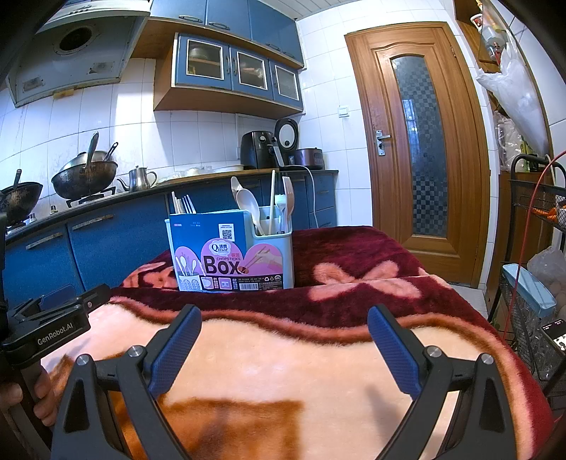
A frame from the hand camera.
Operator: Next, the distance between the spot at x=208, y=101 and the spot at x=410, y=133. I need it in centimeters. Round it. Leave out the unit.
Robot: 129
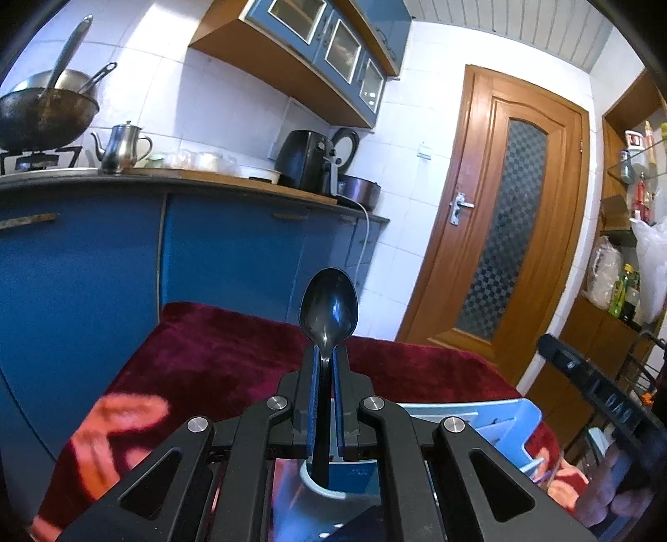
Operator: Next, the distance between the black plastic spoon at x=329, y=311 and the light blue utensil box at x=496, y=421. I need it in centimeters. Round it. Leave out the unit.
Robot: 17
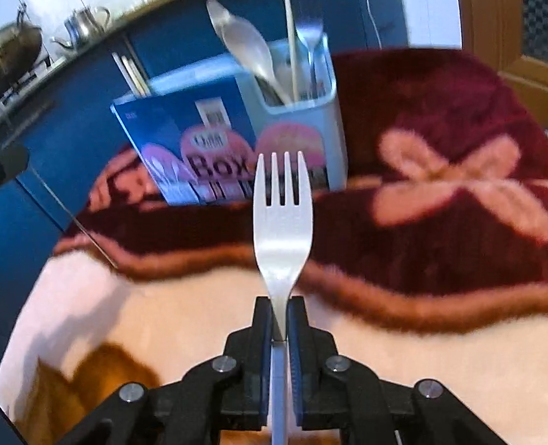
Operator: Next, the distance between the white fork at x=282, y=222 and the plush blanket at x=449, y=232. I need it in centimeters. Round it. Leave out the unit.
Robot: 12
